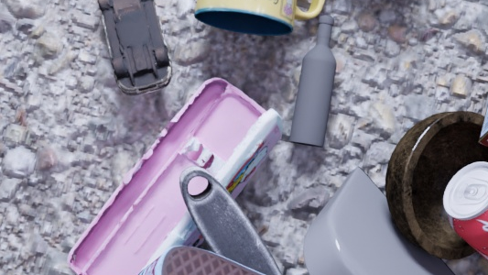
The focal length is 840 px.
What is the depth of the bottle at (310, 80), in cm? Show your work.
Edges: (328, 14), (305, 145)
Real size ~ 11.5 cm
Size in the image = sqrt((328 - 305)**2 + (145 - 14)**2) = 133 px
Depth = focal length * real size / size in the image = 840 * 11.5 / 133 = 72.6 cm
